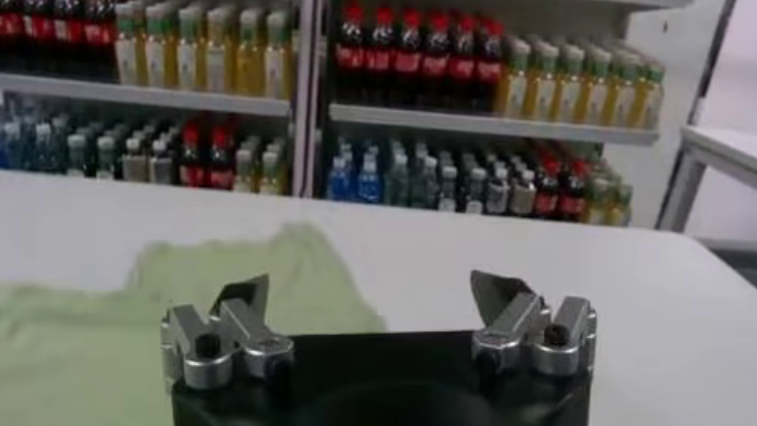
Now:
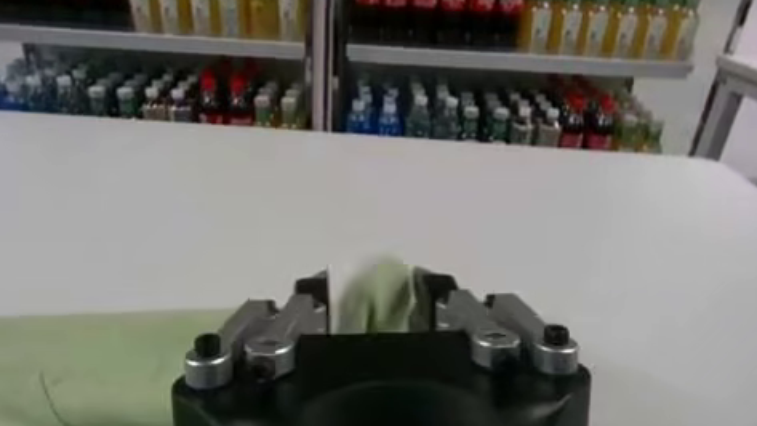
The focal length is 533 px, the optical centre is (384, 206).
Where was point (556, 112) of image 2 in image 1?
[531, 174]
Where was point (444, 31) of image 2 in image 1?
[424, 94]
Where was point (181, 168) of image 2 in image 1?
[170, 235]
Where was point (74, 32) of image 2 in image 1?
[58, 83]
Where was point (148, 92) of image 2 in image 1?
[128, 143]
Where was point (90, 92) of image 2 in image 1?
[69, 140]
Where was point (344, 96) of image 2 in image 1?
[325, 154]
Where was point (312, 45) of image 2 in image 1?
[296, 103]
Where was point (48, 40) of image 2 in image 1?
[30, 89]
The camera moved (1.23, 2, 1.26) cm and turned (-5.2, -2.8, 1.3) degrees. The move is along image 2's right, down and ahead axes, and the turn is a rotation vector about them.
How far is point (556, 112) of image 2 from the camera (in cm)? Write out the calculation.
In image 1: (531, 174)
Lens distortion: small
With the camera's turn undone = (531, 174) rotated by (5.2, 2.8, -1.3) degrees = (560, 120)
Parallax in y = 120 − 112 = 8 px, too small to triangulate
Estimated depth ≈ 139.7 cm
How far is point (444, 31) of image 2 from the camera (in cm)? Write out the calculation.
In image 1: (424, 94)
Lens distortion: small
With the camera's turn undone = (424, 94) rotated by (5.2, 2.8, -1.3) degrees = (448, 40)
Parallax in y = 40 − 31 = 9 px, too small to triangulate
Estimated depth ≈ 133.6 cm
